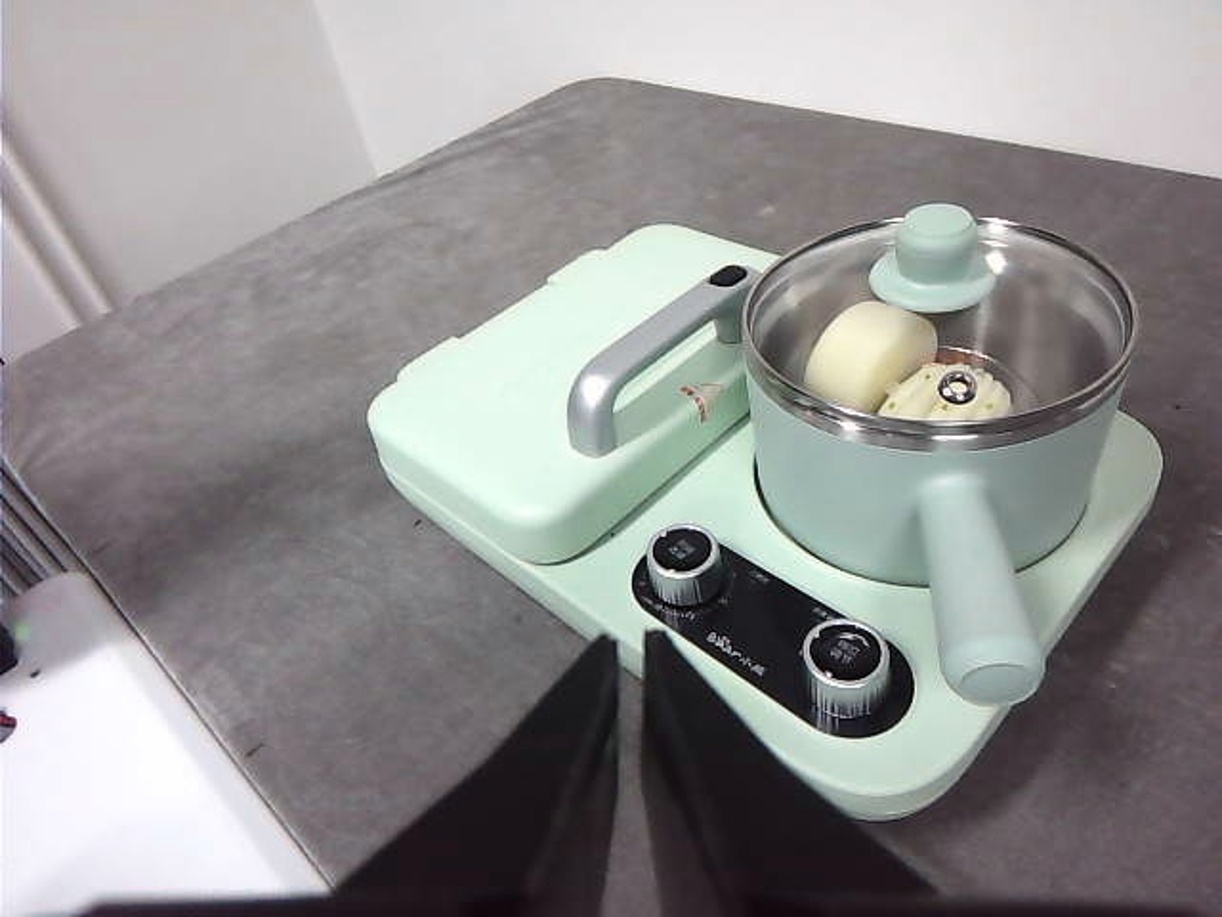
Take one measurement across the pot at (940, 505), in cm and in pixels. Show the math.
Real size ~ 14.5 cm
Opposite edges: (750, 393), (1088, 488)
Size in pixels = sqrt((1088 - 750)**2 + (488 - 393)**2) = 351 px
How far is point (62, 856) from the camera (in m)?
0.400
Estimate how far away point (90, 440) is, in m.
0.651
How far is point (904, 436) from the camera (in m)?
0.322
